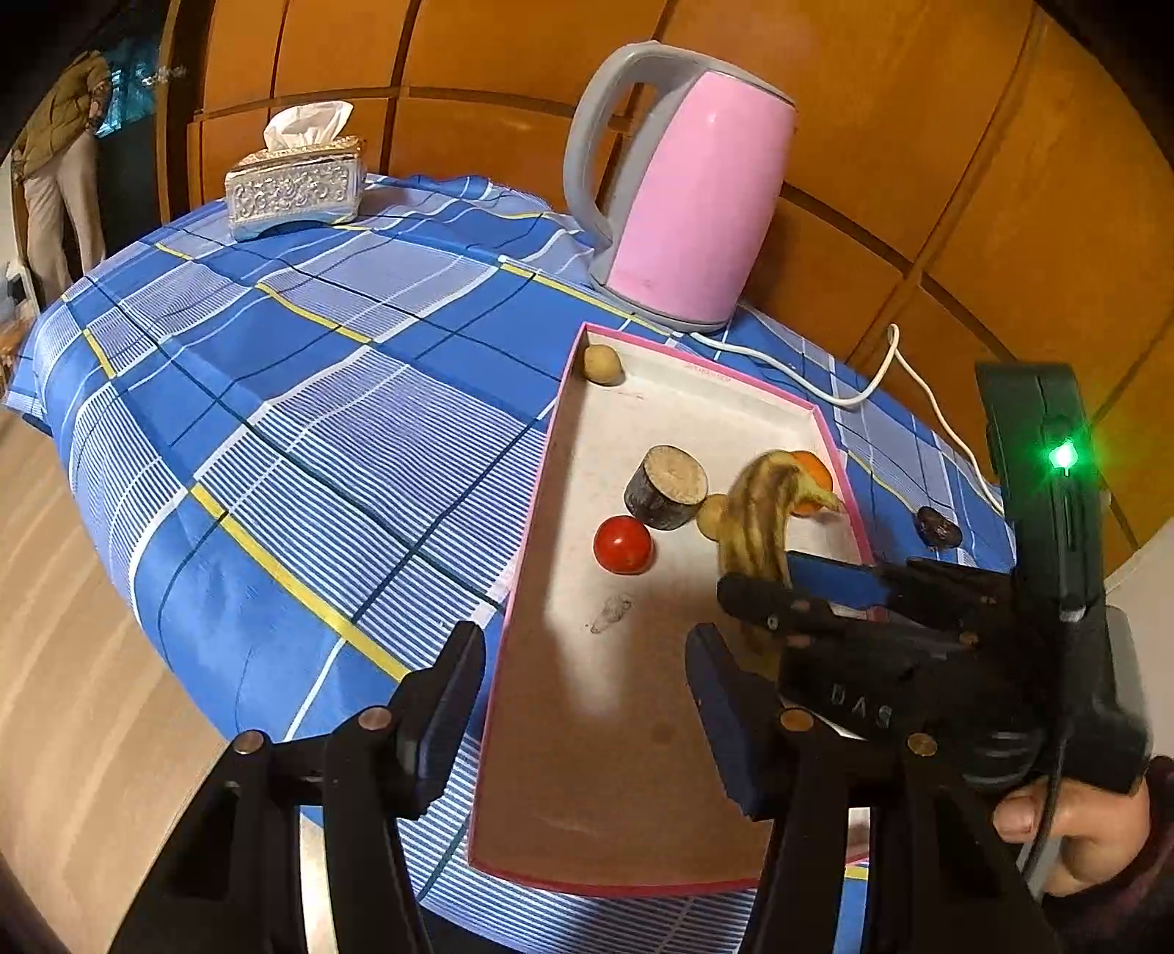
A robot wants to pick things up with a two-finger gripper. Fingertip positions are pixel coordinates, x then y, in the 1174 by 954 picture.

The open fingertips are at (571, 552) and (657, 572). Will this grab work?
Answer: Yes

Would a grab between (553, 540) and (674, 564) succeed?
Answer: Yes

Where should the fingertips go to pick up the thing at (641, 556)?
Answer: [[571, 530], [660, 583]]

